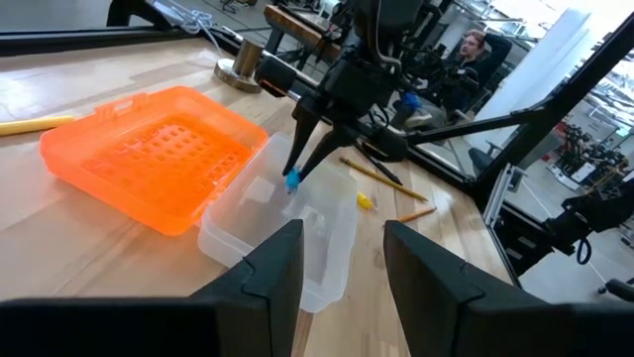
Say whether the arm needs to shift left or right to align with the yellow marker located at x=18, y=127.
left
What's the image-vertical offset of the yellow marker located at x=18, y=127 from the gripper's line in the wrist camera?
Around 0.5cm up, I think.
